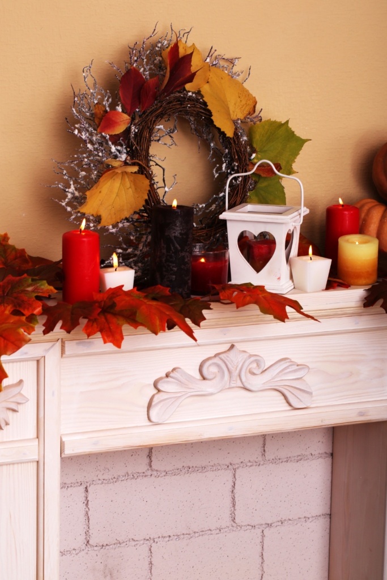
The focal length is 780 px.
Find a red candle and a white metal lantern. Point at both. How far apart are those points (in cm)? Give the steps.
Red candle: pixel (80, 265), depth ≈ 113.3 cm
White metal lantern: pixel (261, 224), depth ≈ 121.1 cm
Difference in the image plane ≈ 27.8 cm
Depth difference = 121.1 - 113.3 = 7.8 cm
Straight-line distance = √(difference in the image plane² + depth difference²) = √(27.8² + 7.8²) = 28.9 cm
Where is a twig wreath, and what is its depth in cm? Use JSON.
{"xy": [132, 135], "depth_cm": 123.9}
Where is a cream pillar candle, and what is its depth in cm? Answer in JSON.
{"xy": [358, 259], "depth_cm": 126.2}
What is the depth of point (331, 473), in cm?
156.8
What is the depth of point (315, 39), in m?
1.396
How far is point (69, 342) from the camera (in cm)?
113.7
